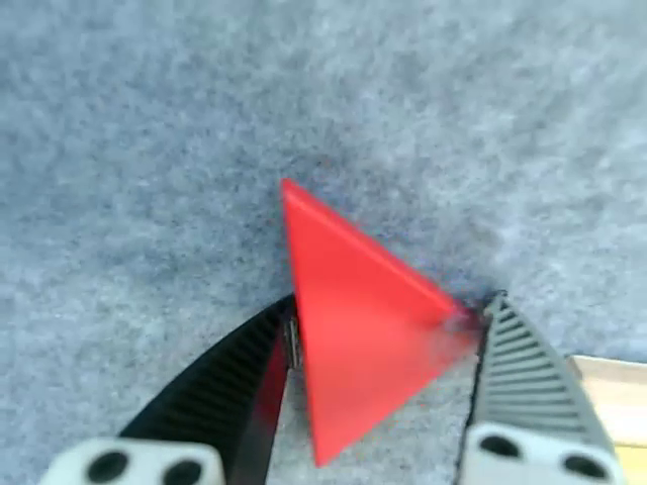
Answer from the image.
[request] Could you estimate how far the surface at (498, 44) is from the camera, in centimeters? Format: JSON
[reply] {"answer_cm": 8.1}
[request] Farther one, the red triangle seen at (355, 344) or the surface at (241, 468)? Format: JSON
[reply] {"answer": "red triangle seen at (355, 344)"}
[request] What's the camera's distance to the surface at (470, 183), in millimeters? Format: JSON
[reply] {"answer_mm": 96}
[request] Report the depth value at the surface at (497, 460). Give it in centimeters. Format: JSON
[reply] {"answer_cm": 7.1}
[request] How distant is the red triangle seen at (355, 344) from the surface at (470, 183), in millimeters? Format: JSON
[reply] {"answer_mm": 49}
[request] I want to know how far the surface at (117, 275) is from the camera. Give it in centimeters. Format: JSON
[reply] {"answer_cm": 10.8}
